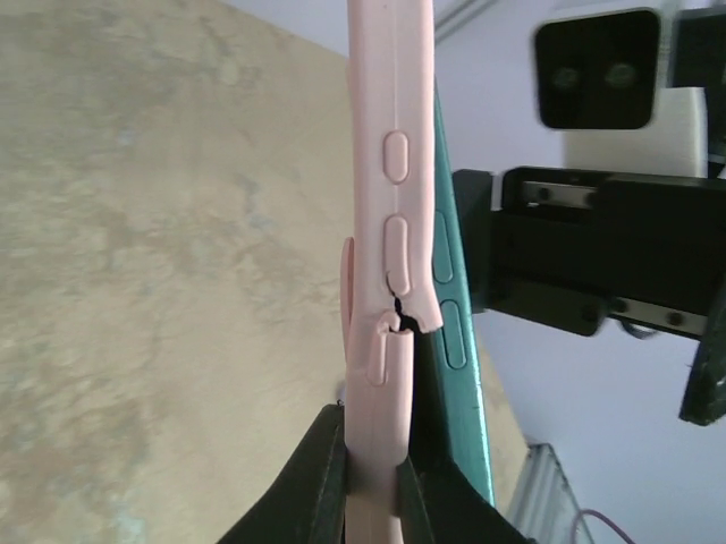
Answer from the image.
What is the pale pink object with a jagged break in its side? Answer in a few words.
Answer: a broken phone case
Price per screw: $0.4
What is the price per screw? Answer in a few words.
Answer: $0.4
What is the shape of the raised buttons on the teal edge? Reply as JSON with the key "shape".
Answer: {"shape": "elongated with rounded ends"}
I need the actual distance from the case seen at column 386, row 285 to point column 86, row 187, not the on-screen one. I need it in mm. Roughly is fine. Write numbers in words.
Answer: two hundred ninety-two millimetres
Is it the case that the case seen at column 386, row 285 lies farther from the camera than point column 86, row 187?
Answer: no
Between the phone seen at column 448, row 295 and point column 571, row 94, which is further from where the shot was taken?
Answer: point column 571, row 94
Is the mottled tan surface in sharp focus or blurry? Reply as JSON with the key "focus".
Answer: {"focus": "blurry"}
